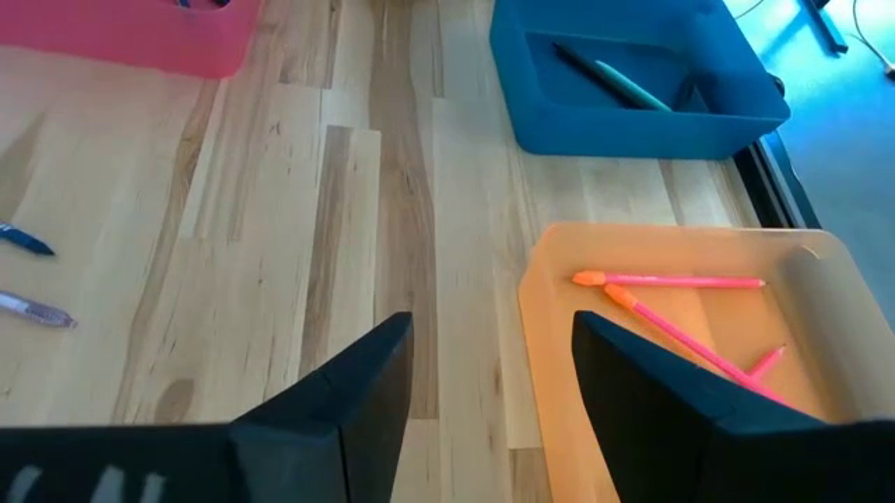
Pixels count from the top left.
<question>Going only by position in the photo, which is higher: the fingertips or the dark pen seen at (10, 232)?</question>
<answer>The dark pen seen at (10, 232)</answer>
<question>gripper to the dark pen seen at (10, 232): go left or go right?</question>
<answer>Left</answer>
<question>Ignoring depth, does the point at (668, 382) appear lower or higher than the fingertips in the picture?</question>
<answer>Lower</answer>
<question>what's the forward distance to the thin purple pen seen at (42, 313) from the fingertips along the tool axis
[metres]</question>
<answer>0.132 metres</answer>
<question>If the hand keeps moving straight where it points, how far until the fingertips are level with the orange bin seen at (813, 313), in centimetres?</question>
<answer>23.4 centimetres</answer>
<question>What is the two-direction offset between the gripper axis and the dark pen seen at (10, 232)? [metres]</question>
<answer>Left: 0.282 metres, then down: 0.029 metres</answer>
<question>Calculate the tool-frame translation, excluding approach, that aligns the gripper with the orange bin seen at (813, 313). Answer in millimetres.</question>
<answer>Right: 283 millimetres, then down: 122 millimetres</answer>
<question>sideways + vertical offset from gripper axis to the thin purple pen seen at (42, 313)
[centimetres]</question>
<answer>Left: 24.8 centimetres, then down: 6.7 centimetres</answer>
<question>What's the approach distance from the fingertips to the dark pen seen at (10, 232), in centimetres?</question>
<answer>16.3 centimetres</answer>
